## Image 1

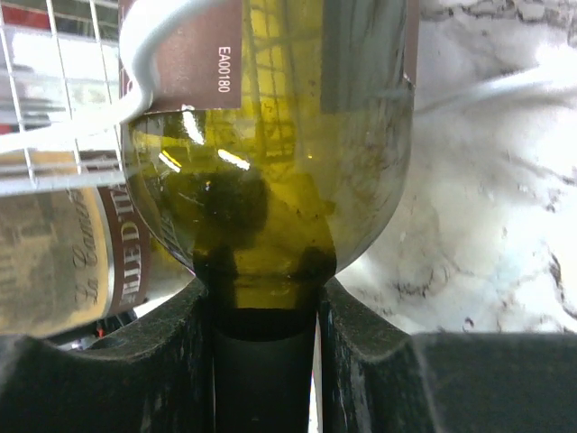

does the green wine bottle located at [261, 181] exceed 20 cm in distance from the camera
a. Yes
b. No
b.
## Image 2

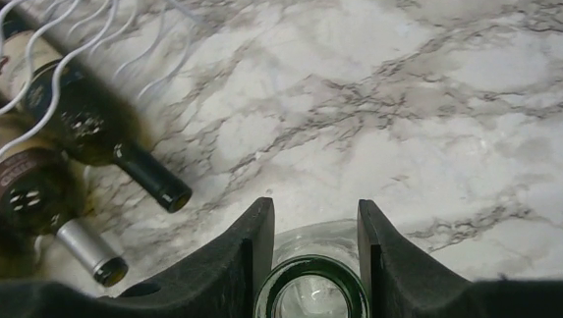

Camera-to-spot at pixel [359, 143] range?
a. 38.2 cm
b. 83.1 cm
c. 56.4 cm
a.
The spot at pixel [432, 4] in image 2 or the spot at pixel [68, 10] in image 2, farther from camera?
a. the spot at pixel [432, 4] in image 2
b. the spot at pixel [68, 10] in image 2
b.
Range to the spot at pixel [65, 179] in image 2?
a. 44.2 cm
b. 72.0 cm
a.
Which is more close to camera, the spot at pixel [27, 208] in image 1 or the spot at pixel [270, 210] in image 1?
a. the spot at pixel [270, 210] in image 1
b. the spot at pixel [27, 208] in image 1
a.
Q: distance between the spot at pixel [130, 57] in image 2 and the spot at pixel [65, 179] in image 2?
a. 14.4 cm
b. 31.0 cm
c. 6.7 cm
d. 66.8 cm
a.
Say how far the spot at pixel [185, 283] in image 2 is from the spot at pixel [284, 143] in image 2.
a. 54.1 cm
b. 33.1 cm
b.
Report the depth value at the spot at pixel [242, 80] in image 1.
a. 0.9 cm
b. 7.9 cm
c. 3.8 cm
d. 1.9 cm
b.
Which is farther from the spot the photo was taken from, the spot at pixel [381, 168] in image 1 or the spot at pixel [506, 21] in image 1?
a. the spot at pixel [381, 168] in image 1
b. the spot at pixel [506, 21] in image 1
b.
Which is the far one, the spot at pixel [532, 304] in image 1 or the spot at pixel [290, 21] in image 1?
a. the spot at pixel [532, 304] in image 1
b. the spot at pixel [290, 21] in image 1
a.
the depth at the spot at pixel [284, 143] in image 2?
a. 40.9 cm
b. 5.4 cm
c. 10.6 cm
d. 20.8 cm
a.
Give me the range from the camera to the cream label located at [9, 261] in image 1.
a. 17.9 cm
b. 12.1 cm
b.
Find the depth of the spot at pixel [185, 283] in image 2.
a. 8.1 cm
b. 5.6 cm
a.
